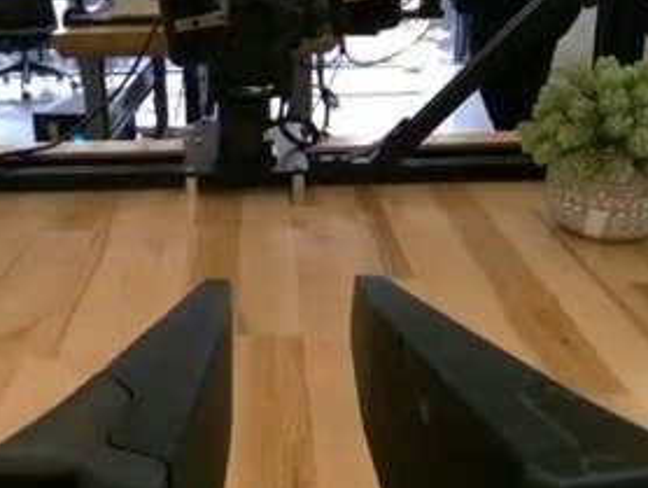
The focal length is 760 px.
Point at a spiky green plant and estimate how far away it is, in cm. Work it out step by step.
Position in the image: (625, 124)
Endpoints: (617, 183), (628, 66)
Apparent span = √((628 - 617)² + (183 - 66)²) = 118 px
Real span ≈ 9.2 cm
Depth = focal length · real span / apparent span = 760 · 9.2 / 118 = 59.3 cm
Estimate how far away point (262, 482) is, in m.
0.36
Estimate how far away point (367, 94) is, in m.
3.55
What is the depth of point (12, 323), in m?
0.52
